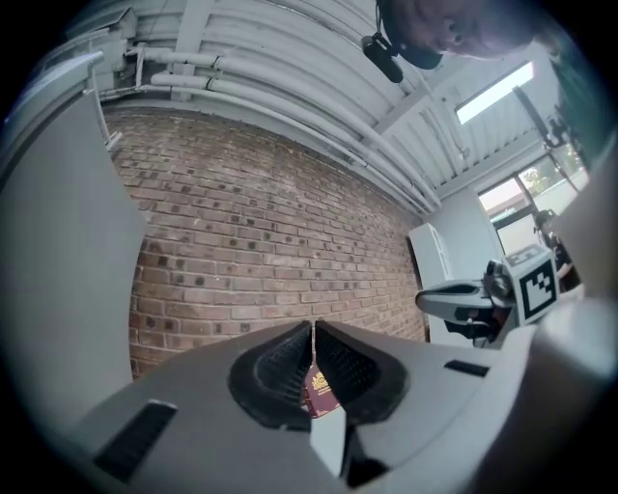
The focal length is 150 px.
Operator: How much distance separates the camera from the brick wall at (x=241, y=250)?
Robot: ~24.0 inches
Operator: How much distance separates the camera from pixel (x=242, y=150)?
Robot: ~31.6 inches
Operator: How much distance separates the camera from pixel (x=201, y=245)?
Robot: ~20.6 inches
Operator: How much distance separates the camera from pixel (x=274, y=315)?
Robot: ~22.9 inches
